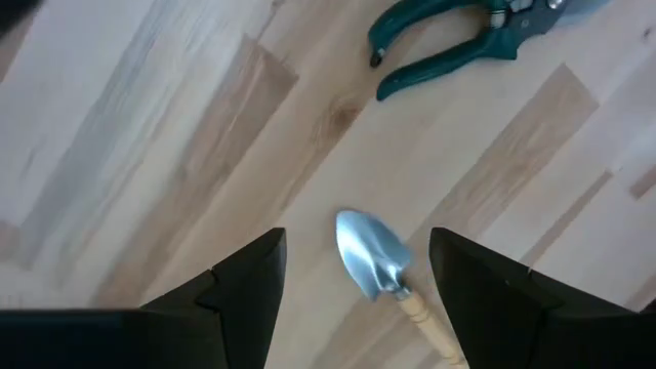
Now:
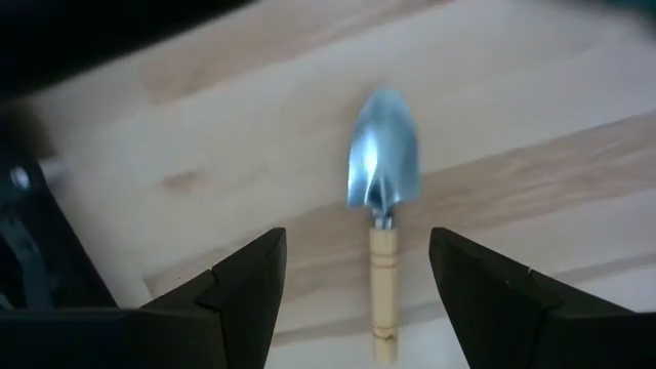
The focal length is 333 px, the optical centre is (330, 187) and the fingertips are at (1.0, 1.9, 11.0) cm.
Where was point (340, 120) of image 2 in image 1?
[325, 253]
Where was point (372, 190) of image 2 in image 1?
[379, 274]
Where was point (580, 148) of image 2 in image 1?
[499, 153]
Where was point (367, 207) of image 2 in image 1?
[384, 290]
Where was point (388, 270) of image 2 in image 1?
[428, 320]
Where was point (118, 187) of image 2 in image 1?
out of view
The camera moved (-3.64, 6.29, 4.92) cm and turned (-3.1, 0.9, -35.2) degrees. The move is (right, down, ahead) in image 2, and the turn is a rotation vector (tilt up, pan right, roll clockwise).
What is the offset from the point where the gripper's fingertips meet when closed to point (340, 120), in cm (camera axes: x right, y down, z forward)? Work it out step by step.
In image 1: (325, 253)
Lens distortion: small
Without the rotation = (325, 253) rotated by (3.1, -0.9, 35.2) degrees = (289, 219)
Shift in y = 219 − 120 = 99 px
Pixels from centre = 219 − 187 = 32 px
Depth = (focal length × move down − pixels from centre × move ahead) ÷ shift = (333 × 6.29 − 32 × 4.92) ÷ 99 = (2094.57 − 157.44) ÷ 99 = 1937.13 ÷ 99 = 19.6 cm
Right of the camera = (x − centre x) × depth ÷ focal length = (340 − 330) × 19.6 ÷ 333 = 0.6 cm
Down from the camera = (y − centre y) × depth ÷ focal length = (120 − 187) × 19.6 ÷ 333 = -3.9 cm
From the fingertips = (right, down, depth) − fingertips = (0.6, -3.9, 19.6) − (1.0, 1.9, 11.0) = (-0.4, -5.8, 8.6) cm
Between the fingers? no
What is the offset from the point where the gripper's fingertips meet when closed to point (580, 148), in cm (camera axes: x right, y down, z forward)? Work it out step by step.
In image 1: (499, 153)
Lens distortion: small
Without the rotation = (499, 153) rotated by (3.1, -0.9, 35.2) degrees = (487, 238)
Shift in x = 487 − 580 = -93 px
Pixels from centre = 487 − 330 = 157 px
Depth = (focal length × move right − pixels from centre × move ahead) ÷ shift = (333 × (-3.64) − 157 × 4.92) ÷ (-93) = (-1212.12 − 772.44) ÷ (-93) = -1984.56 ÷ (-93) = 21.3 cm
Right of the camera ≈ 16.3 cm
Down from the camera ≈ -2.6 cm
From the fingertips = (right, down, depth) − fingertips = (16.3, -2.6, 21.3) − (1.0, 1.9, 11.0) = (15.3, -4.5, 10.3) cm
Between the fingers? no
